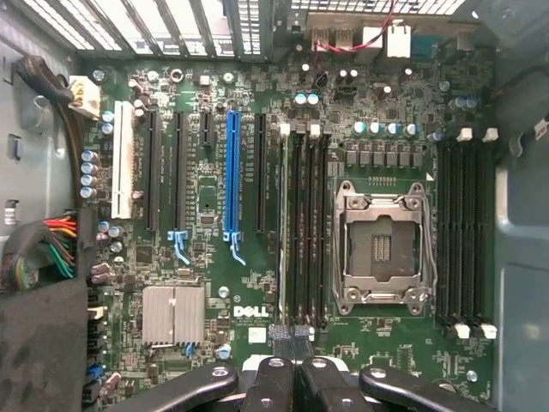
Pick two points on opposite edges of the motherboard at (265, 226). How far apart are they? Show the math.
True span ≈ 30.4 cm
Endpoints: (97, 229), (492, 222)
Apparent span = sqrt((492 - 97)^2 + (229 - 222)^2) = 395 px
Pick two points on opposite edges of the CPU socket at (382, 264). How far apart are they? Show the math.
True span ≈ 8.3 cm
Endpoints: (382, 194), (382, 303)
Apparent span = 303 - 194 = 109 px
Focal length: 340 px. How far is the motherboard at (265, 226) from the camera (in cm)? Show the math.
Distance from the camera = focal length * true span / apparent span = 340 * 30.4 / 395 = 26.2 cm
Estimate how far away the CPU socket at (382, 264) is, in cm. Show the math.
Distance from the camera = focal length * true span / apparent span = 340 * 8.3 / 109 = 25.9 cm
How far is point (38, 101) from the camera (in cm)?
21.1
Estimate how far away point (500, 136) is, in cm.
26.3
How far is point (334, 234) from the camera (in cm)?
25.7
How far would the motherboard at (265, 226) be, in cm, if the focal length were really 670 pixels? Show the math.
Distance from the camera = focal length * true span / apparent span = 670 * 30.4 / 395 = 51.6 cm
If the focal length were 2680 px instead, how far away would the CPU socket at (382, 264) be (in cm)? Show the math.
Distance from the camera = focal length * true span / apparent span = 2680 * 8.3 / 109 = 204.1 cm
